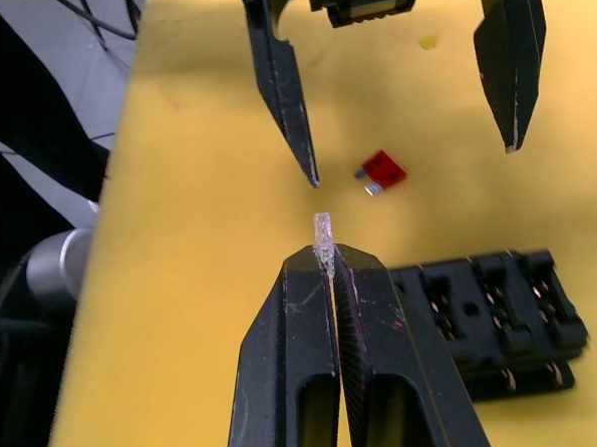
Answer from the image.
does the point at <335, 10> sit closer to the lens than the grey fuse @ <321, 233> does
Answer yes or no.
no
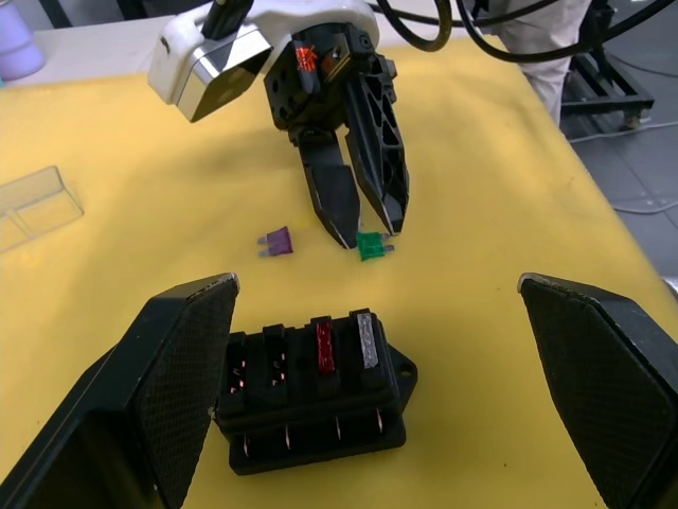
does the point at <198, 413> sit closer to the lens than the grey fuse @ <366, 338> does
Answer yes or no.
yes
